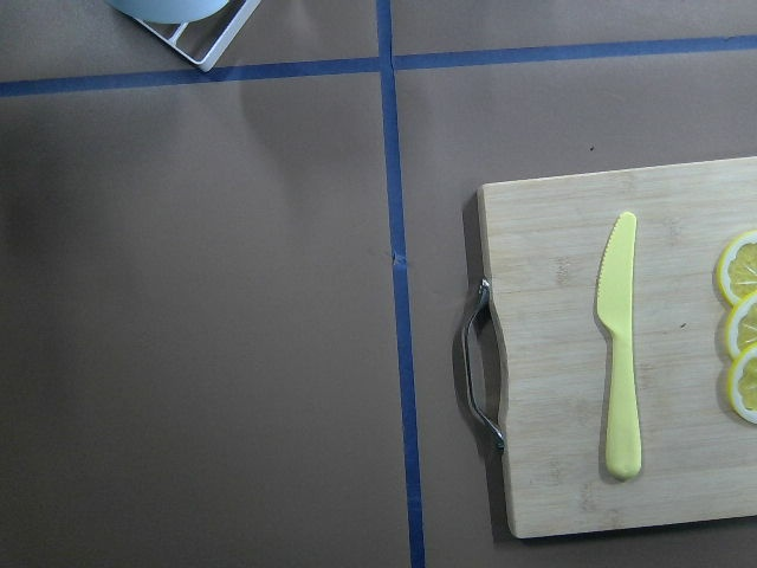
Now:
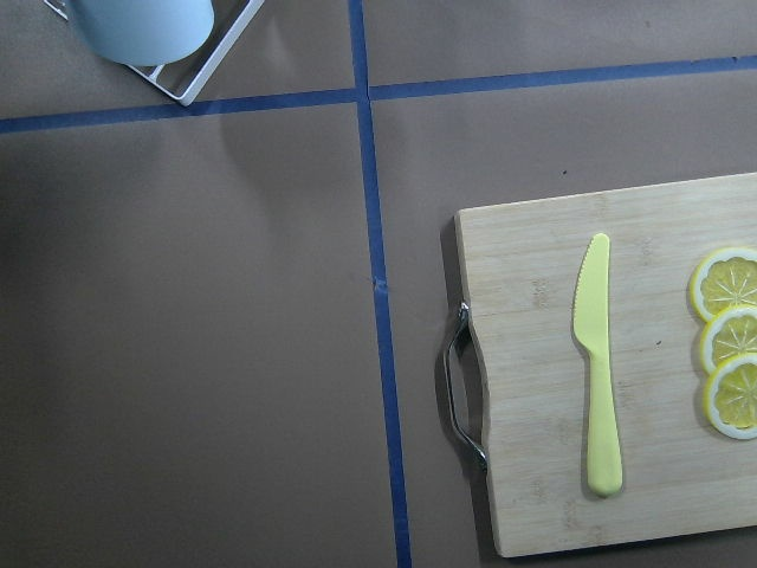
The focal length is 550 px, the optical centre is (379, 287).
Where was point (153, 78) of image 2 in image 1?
[173, 41]
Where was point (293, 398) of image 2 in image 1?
[309, 372]
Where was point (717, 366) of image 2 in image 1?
[742, 350]
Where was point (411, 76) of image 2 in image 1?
[436, 46]
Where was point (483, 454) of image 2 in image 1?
[500, 434]
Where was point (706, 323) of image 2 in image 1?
[732, 307]
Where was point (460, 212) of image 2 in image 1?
[483, 187]
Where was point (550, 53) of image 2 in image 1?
[580, 26]
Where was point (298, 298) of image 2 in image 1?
[316, 271]
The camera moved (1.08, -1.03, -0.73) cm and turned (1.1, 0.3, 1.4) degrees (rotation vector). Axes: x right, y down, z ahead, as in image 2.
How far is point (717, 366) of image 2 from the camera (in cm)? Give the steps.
Match in image 1: (742, 350)
Lens distortion: small
With the camera's turn undone = (742, 350) rotated by (-1.1, -0.3, -1.4) degrees = (740, 352)
Disparity in x = 740 - 717 = 23 px
Pixels from centre = 740 - 379 = 361 px
Depth = (focal length * move right - pixels from centre * move ahead) / disparity = (550 * 1.08 - 361 * (-0.73)) / 23 = (594 - (-263.53)) / 23 = 857.53 / 23 = 37.3 cm
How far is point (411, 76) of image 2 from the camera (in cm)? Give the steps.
Match in image 1: (436, 46)
Lens distortion: small
With the camera's turn undone = (436, 46) rotated by (-1.1, -0.3, -1.4) degrees = (427, 57)
Disparity in y = 57 - 76 = -19 px
Pixels from centre = 57 - 287 = -230 px
Depth = (focal length * move down - pixels from centre * move ahead) / disparity = (550 * (-1.03) - (-230) * (-0.73)) / (-19) = (-566.5 - 167.9) / (-19) = -734.4 / (-19) = 38.7 cm
